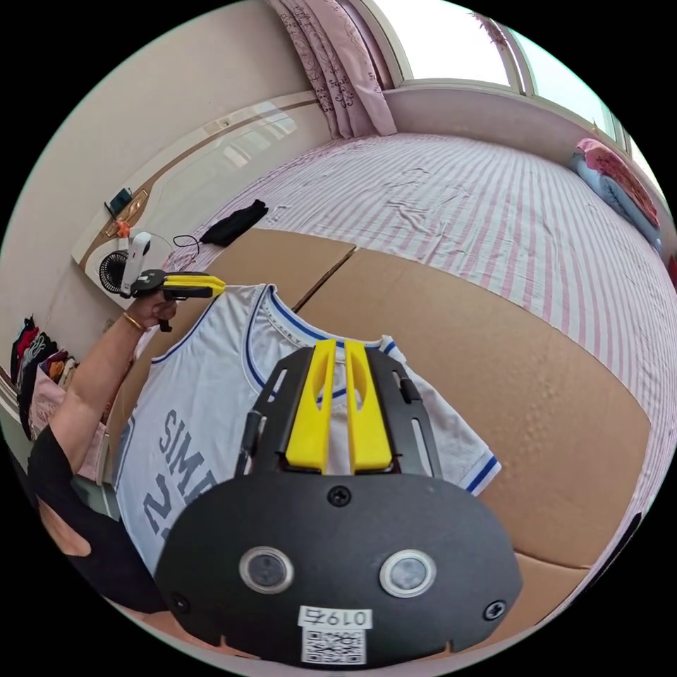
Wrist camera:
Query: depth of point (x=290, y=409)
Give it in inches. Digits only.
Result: 2.9
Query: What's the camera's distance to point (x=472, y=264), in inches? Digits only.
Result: 11.6
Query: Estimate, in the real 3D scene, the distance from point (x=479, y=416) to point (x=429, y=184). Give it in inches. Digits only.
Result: 25.9
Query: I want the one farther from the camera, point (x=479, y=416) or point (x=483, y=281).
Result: point (x=483, y=281)
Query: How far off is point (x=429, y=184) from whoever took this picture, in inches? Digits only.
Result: 18.4
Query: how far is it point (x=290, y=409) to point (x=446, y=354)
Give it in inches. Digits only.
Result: 8.0
